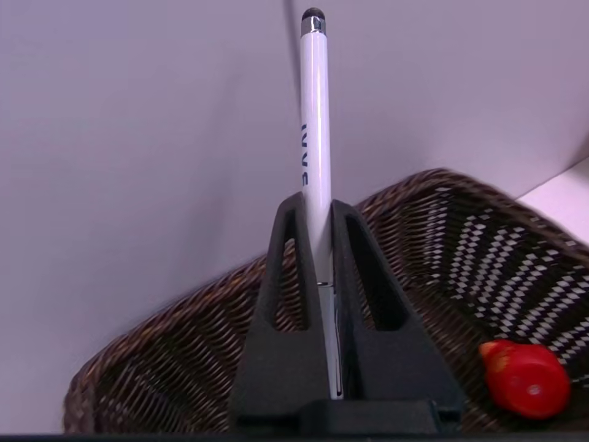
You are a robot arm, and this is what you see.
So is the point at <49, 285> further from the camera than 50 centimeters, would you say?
nope
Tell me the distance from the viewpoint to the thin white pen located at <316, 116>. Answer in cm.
12.2 centimeters
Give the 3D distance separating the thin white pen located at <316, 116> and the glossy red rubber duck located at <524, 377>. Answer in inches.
9.1 inches
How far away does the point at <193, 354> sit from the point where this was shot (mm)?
259 millimeters
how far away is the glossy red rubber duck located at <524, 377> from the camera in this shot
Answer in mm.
251 millimeters
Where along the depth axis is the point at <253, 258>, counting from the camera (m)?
0.269 meters
